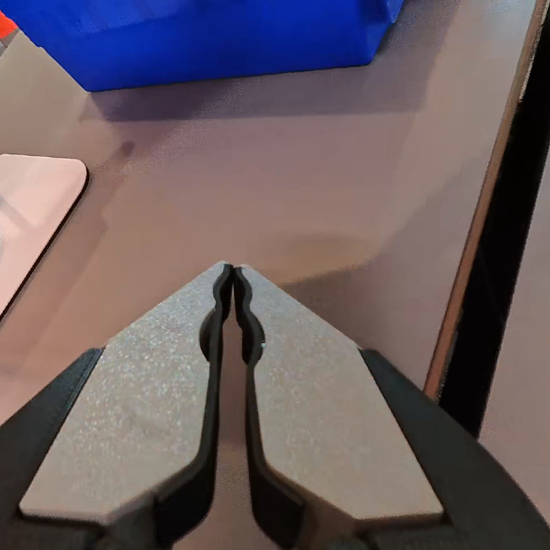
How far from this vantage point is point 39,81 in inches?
18.12

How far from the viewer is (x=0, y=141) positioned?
427 mm

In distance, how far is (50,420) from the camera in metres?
0.073

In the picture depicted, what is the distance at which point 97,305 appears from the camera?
0.840 ft

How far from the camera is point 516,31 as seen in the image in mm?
243

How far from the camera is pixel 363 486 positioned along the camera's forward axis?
0.067 metres

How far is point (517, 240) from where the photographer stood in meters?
0.189

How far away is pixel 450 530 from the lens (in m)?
0.063

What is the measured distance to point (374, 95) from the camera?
0.259 meters
